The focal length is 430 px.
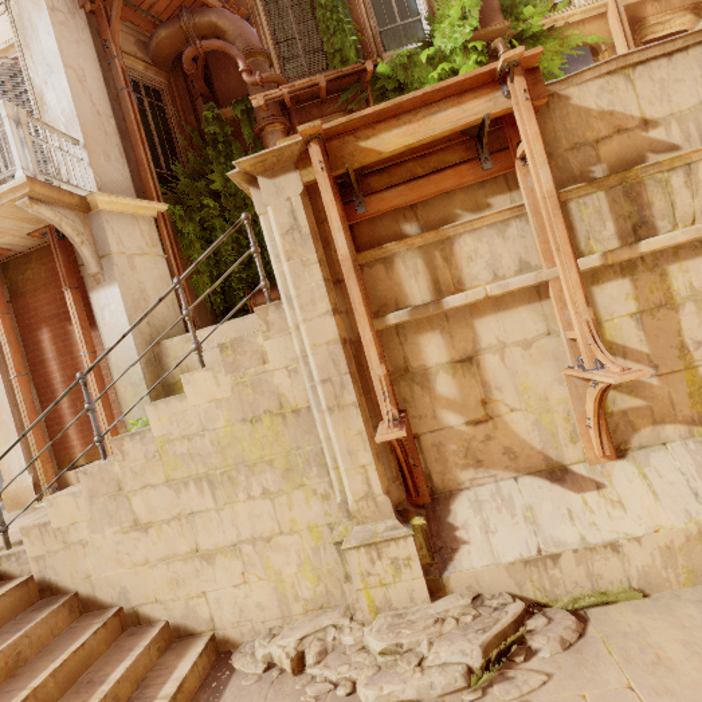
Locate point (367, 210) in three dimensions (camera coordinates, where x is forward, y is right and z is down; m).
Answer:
(4.20, 0.16, -1.37)

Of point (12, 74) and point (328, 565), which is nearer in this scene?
point (328, 565)

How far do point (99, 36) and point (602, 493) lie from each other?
417 inches

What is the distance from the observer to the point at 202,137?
30.9ft

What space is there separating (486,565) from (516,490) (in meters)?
0.74

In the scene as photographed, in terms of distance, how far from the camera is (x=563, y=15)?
29.1 feet

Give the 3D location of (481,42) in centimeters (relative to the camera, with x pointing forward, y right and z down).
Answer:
(868, 261, -618)

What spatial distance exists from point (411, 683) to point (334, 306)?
306 cm

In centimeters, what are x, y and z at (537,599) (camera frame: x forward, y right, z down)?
(372, 162, 216)

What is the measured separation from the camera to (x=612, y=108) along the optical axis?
3.97 m

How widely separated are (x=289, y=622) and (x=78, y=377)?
3.41m

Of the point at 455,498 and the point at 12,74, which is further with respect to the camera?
the point at 12,74

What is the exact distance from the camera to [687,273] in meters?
3.89

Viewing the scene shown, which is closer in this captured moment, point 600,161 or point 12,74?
point 600,161

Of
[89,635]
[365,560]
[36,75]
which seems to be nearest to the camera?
[365,560]

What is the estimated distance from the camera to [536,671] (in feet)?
10.2

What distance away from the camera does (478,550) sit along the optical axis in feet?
12.6

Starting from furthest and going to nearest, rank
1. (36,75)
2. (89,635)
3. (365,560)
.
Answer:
(36,75) > (89,635) > (365,560)

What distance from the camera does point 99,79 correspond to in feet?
24.8

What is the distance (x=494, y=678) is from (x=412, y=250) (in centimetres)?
359

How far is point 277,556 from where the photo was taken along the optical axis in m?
4.33

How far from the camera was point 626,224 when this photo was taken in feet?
12.9

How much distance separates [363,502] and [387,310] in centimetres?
183
